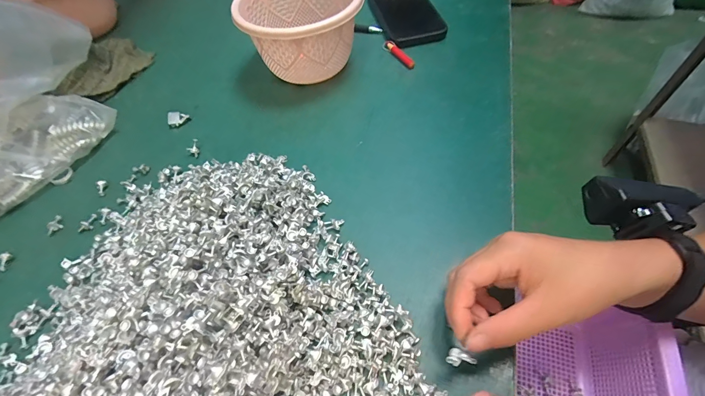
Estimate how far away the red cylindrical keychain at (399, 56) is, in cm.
44.6
